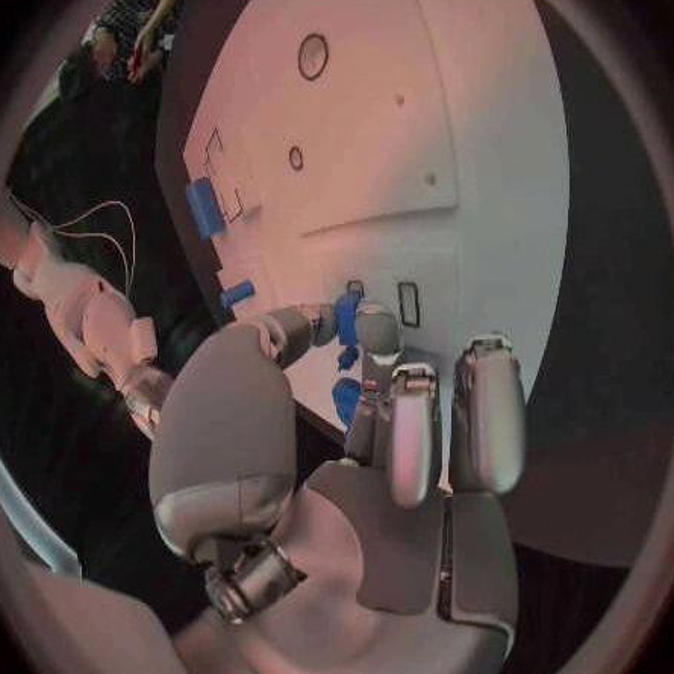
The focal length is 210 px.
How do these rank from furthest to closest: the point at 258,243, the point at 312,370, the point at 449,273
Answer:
the point at 312,370 → the point at 258,243 → the point at 449,273

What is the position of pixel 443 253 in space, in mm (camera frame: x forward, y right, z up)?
(92, 54, 34)

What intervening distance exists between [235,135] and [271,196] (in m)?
0.059

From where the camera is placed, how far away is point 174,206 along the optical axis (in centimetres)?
36.8

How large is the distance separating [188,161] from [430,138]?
1.115ft

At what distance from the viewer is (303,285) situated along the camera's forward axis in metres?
0.180

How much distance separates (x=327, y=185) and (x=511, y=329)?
0.123 metres

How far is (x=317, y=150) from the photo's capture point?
10.3cm

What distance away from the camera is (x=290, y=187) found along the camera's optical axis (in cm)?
13.1

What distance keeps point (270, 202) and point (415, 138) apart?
0.126 meters

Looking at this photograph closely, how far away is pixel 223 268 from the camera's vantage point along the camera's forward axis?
0.969ft

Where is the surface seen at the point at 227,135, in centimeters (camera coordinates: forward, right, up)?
(12.8, -9.3, 14.0)

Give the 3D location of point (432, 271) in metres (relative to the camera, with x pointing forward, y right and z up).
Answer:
(0.099, 0.050, 0.028)

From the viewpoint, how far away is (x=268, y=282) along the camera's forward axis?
217mm

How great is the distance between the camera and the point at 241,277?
26.0cm

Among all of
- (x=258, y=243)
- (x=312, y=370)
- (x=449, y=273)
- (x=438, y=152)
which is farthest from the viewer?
(x=312, y=370)

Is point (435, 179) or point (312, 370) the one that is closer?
point (435, 179)

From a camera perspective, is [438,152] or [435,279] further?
[435,279]

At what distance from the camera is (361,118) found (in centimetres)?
8.0

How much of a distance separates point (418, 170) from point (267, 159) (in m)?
0.115

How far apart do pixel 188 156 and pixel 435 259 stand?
35.1 centimetres

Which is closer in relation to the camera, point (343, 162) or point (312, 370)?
point (343, 162)

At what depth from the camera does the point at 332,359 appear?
218mm
